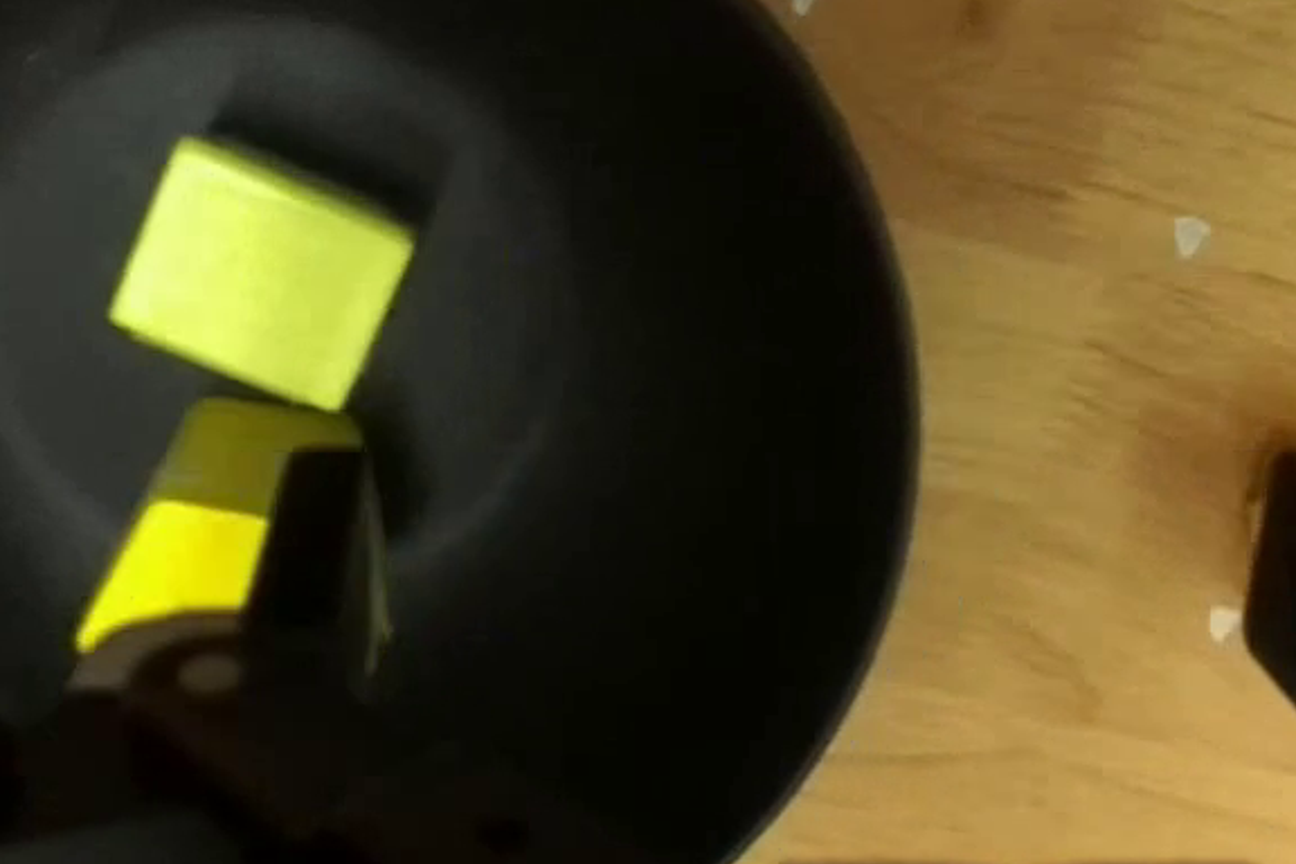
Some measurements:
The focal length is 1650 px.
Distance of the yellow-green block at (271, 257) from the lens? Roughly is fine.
about 22 centimeters
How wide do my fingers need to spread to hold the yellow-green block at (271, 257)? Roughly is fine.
about 3 centimeters
